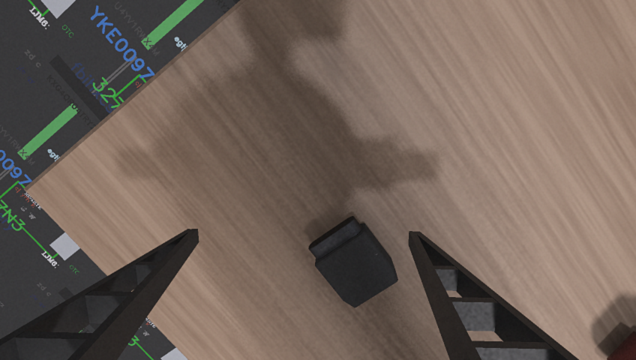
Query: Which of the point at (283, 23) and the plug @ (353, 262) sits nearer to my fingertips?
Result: the plug @ (353, 262)
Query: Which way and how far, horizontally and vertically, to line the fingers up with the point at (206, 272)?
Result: left by 51 millimeters, down by 45 millimeters
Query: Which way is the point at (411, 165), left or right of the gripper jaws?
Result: right
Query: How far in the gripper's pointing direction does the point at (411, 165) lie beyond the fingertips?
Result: 62 millimeters
